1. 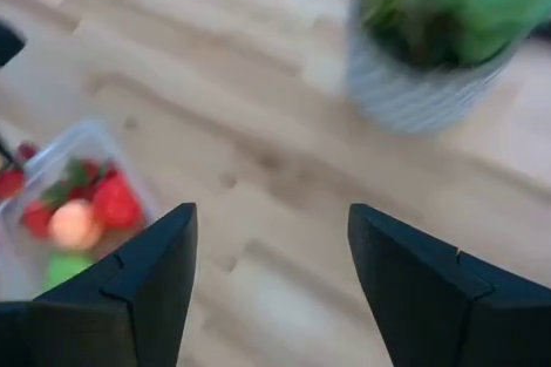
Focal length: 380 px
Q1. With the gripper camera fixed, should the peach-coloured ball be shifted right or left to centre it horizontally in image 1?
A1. right

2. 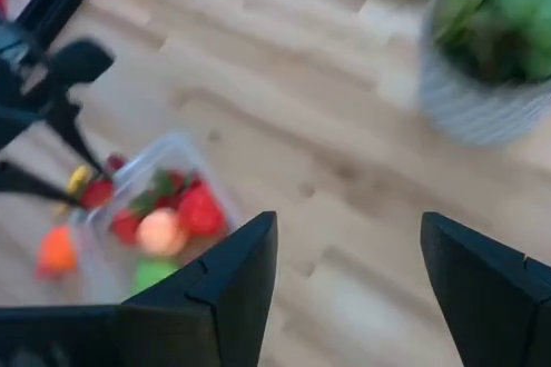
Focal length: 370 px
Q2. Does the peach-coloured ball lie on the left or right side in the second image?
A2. left

